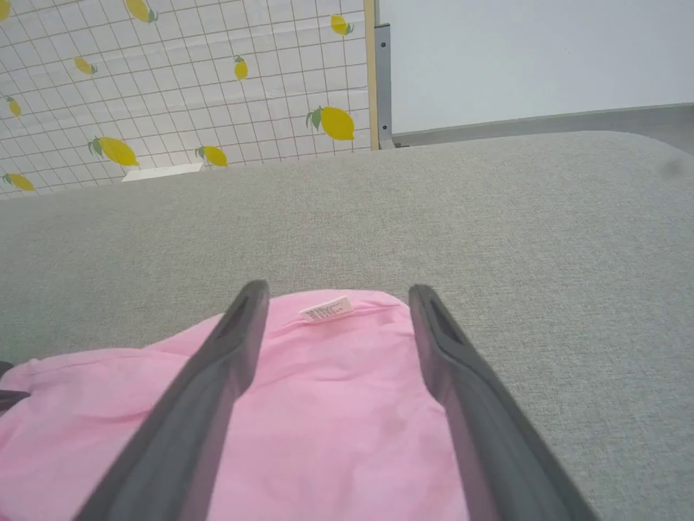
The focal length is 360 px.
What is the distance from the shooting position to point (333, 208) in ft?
1.037

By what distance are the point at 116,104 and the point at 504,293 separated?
2.959 ft

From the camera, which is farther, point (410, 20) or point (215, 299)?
point (410, 20)

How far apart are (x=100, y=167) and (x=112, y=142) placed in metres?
0.088

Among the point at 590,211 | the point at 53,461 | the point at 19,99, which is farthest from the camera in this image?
the point at 19,99

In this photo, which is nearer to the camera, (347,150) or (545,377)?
(545,377)

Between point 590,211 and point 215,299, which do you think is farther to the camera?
point 590,211

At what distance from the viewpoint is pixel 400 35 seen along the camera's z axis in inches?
33.21

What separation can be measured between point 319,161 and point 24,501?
350 millimetres

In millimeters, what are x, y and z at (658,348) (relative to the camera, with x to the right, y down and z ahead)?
(175, 49, 205)

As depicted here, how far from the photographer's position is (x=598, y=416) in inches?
7.39

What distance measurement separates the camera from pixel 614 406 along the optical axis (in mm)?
189

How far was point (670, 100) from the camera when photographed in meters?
0.970

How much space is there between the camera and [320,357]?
211 millimetres

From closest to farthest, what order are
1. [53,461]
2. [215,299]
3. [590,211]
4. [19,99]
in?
[53,461] < [215,299] < [590,211] < [19,99]

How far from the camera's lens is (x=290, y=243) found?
286mm

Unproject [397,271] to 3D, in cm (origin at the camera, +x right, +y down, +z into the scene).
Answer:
(3.5, 0.8, 25.7)

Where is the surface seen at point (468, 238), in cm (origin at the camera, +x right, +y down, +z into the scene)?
(9.2, -1.7, 27.9)

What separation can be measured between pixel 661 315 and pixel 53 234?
50.0cm

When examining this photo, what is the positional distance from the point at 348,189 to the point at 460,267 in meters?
0.133

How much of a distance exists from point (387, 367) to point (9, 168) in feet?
3.809

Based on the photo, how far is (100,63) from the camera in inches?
27.72

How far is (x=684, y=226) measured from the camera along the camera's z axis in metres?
0.277
